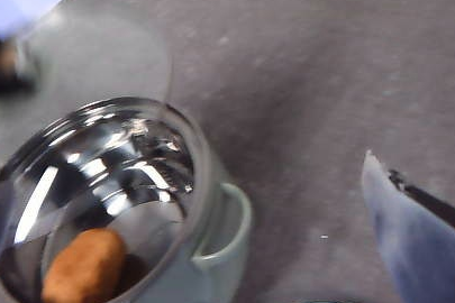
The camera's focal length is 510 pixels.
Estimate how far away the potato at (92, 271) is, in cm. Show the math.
Real size ≈ 6.6 cm
Edges: (47, 271), (121, 271)
Size in the image = 121 - 47 = 74 px
Distance from the camera = focal length × real size / size in the image = 510 × 6.6 / 74 = 45.5 cm
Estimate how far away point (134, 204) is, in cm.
56.5
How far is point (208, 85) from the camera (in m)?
0.703
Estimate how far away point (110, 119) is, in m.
0.509
